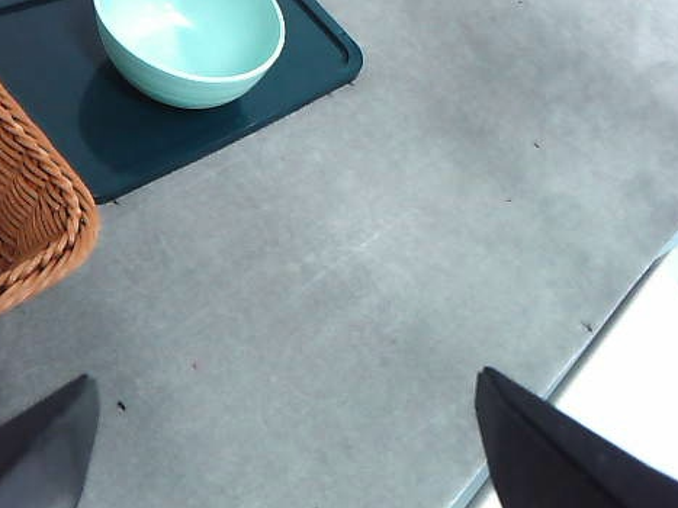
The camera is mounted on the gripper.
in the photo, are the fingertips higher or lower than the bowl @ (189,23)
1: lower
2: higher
1
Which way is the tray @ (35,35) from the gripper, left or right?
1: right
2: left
2
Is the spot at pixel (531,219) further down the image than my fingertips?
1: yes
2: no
2
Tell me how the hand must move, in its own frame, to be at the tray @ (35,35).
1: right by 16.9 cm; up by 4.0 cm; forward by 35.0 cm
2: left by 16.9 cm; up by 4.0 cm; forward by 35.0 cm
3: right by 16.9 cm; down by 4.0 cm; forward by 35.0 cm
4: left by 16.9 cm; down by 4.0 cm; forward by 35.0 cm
2
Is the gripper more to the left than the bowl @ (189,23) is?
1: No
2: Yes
1
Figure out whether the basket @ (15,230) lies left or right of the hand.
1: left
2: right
1
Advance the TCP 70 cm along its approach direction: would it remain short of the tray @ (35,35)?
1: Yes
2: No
2
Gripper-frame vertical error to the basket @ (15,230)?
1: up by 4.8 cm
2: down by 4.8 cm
2
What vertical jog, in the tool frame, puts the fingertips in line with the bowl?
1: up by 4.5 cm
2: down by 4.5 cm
1
